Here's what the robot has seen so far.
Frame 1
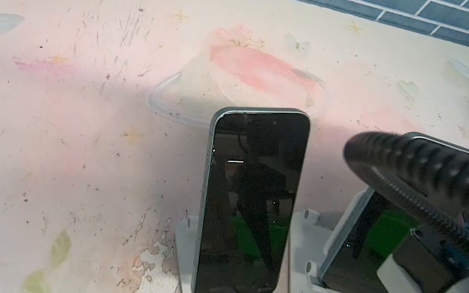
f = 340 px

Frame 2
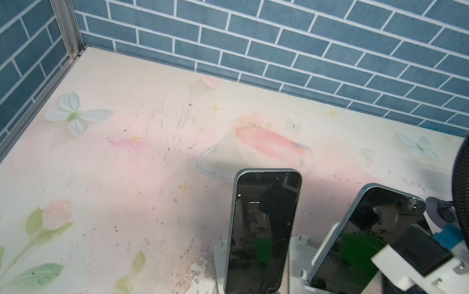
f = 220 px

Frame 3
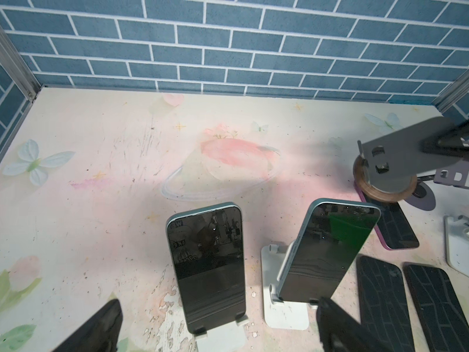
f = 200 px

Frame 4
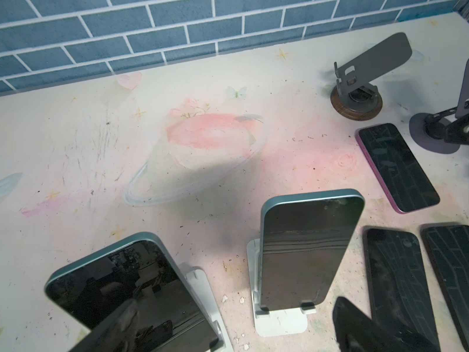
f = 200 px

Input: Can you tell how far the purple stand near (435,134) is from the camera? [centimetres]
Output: 36cm
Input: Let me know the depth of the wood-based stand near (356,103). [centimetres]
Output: 38cm
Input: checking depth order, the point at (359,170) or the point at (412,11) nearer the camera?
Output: the point at (359,170)
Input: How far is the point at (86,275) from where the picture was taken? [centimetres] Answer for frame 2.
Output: 25cm
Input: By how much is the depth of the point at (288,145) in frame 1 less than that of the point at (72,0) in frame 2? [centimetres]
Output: 28cm
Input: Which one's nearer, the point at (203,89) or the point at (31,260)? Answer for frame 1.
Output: the point at (31,260)
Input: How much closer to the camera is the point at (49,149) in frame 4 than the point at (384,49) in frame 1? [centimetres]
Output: 27cm
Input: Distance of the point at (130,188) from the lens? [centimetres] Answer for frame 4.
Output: 33cm
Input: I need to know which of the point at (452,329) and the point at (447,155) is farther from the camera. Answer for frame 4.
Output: the point at (447,155)
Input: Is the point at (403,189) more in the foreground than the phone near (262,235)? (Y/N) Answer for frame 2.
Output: N
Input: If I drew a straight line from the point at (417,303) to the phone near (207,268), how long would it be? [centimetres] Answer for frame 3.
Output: 37cm
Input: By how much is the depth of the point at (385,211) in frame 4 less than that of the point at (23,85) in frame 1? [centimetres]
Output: 6cm
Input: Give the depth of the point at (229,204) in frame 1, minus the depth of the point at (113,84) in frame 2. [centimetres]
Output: -25cm
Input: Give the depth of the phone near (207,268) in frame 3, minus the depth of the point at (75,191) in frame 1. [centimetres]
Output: -14cm
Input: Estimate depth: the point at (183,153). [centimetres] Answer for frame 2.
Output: 42cm
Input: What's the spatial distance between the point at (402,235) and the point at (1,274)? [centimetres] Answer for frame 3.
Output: 68cm
